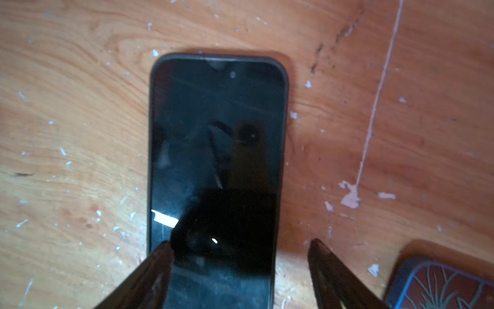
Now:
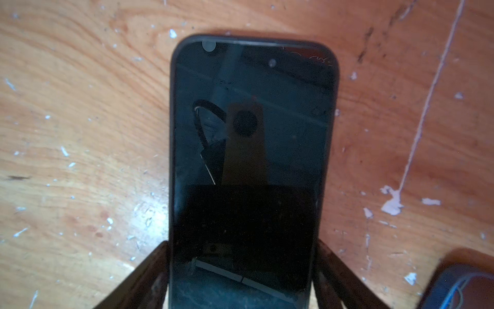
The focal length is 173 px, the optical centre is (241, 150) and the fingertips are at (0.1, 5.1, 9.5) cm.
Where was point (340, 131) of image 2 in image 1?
[299, 132]
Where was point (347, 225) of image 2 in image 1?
[310, 217]
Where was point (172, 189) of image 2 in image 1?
[151, 183]
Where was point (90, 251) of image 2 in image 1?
[80, 241]
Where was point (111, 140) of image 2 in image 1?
[102, 141]
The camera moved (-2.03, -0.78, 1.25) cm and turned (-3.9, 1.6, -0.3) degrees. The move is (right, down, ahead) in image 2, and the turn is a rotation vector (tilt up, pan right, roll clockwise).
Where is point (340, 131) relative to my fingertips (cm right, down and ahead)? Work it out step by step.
In image 1: (299, 132)
Lens distortion: small
With the camera's turn undone = (299, 132) rotated by (3.9, -1.6, 0.3) degrees = (294, 121)
Shift in x = 294 - 340 = -46 px
Pixels from centre = 294 - 241 = 53 px
Depth = (focal length * move right - pixels from centre * move ahead) / shift = (173 * (-2.03) - 53 * 1.25) / (-46) = (-351.19 - 66.25) / (-46) = -417.44 / (-46) = 9.1 cm
Right of the camera = (x - centre x) * depth / focal length = (340 - 241) * 9.1 / 173 = 5.2 cm
Down from the camera = (y - centre y) * depth / focal length = (131 - 150) * 9.1 / 173 = -1.0 cm
From the fingertips = (right, down, depth) - fingertips = (5.2, -1.0, 9.1) - (0.1, 5.1, 9.5) = (5.1, -6.1, -0.4) cm
Between the fingers? no
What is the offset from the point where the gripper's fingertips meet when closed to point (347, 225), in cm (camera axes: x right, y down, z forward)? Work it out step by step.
In image 1: (310, 217)
Lens distortion: small
With the camera's turn undone = (310, 217) rotated by (3.9, -1.6, 0.3) degrees = (303, 203)
Shift in x = 303 - 347 = -44 px
Pixels from centre = 303 - 241 = 62 px
Depth = (focal length * move right - pixels from centre * move ahead) / shift = (173 * (-2.03) - 62 * 1.25) / (-44) = (-351.19 - 77.5) / (-44) = -428.69 / (-44) = 9.7 cm
Right of the camera ≈ 6.0 cm
Down from the camera ≈ 3.9 cm
From the fingertips = (right, down, depth) - fingertips = (6.0, 3.9, 9.7) - (0.1, 5.1, 9.5) = (5.9, -1.2, 0.2) cm
Between the fingers? no
